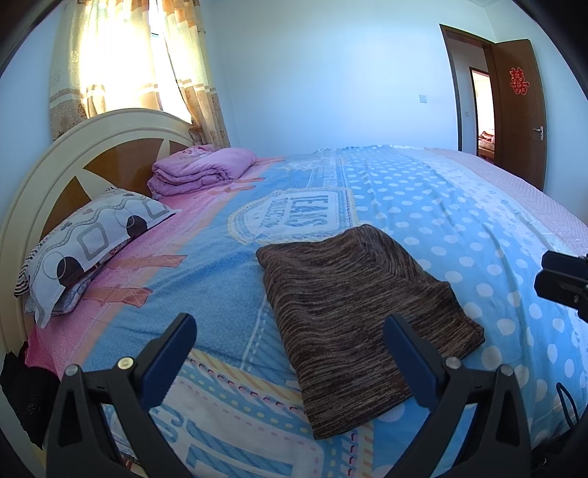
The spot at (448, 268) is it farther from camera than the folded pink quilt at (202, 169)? no
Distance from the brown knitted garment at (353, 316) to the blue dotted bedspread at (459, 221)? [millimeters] 373 mm
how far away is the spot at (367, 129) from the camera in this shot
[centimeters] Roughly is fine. 195 cm
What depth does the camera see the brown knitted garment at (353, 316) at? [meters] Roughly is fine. 0.22 m
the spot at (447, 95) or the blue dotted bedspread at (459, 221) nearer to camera the blue dotted bedspread at (459, 221)
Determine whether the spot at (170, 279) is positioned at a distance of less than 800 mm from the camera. yes
